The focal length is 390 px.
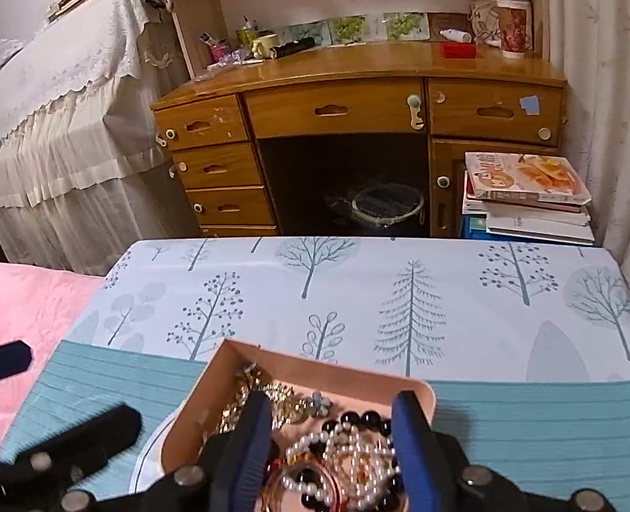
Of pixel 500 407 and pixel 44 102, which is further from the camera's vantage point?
pixel 44 102

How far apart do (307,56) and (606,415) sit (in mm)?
1279

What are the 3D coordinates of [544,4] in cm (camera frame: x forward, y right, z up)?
(79.1, 62.7, 74.0)

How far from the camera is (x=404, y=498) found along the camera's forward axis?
218 millimetres

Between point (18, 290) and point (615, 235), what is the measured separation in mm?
1370

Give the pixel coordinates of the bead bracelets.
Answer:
[361,472]

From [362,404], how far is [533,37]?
1.172 meters

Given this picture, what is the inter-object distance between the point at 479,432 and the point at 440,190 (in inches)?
33.91

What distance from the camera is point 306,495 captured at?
22.9 centimetres

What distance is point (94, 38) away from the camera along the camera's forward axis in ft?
3.569

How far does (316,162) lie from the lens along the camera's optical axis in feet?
4.639

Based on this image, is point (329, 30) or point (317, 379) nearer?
point (317, 379)

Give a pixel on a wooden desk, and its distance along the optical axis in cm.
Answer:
(361, 109), 95.1 cm

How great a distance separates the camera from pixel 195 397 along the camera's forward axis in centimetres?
27.8

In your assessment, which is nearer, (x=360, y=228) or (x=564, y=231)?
(x=564, y=231)

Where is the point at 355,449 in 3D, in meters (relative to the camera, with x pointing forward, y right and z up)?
(0.251, 0.028, -0.137)

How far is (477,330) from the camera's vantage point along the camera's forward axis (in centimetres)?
32.6

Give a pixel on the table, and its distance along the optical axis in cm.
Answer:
[457, 294], 36.5 cm

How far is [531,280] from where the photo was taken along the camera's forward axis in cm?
35.6

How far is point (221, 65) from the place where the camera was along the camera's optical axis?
128.8 cm
